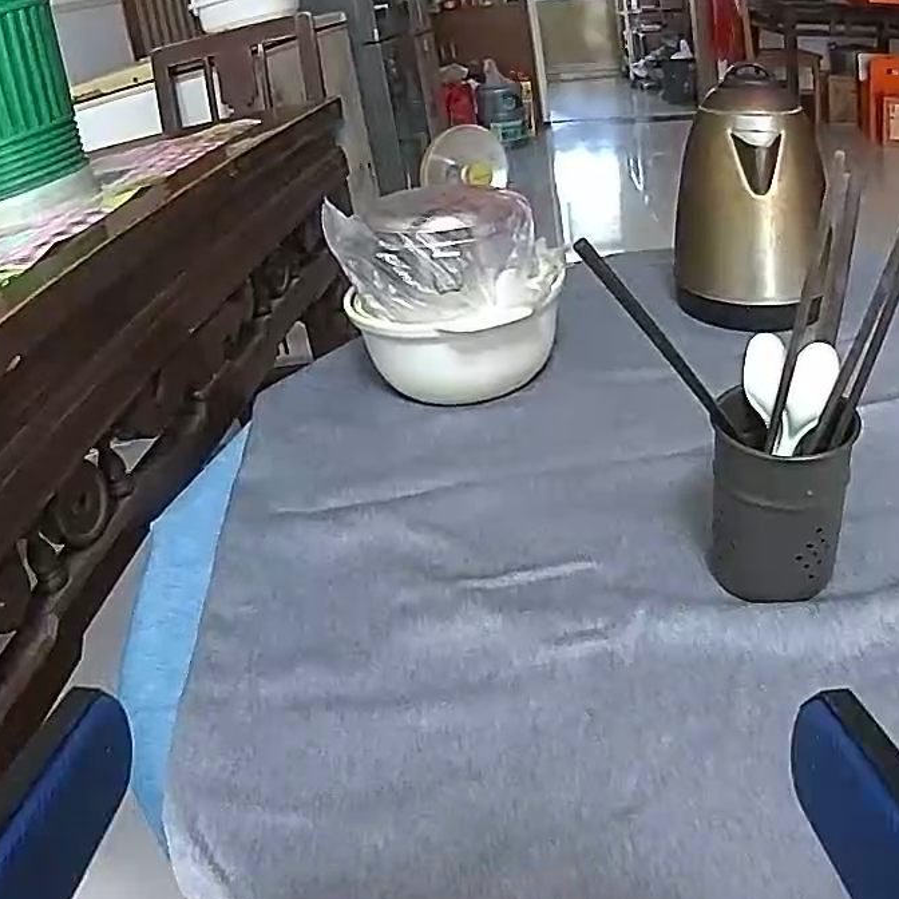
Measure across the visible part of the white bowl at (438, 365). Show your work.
Physical size ≈ 15.0 cm
Opposite edges: (366, 349), (553, 340)
Size in the image = √((553 - 366)² + (349 - 340)²) = 187 px
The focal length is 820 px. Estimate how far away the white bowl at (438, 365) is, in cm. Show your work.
Depth = focal length × physical size / size in the image = 820 × 15.0 / 187 = 65.8 cm
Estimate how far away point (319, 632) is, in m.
0.463
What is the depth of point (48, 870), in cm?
8.1
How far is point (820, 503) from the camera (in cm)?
38.8
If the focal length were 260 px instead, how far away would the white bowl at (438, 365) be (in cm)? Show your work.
Depth = focal length × physical size / size in the image = 260 × 15.0 / 187 = 20.9 cm
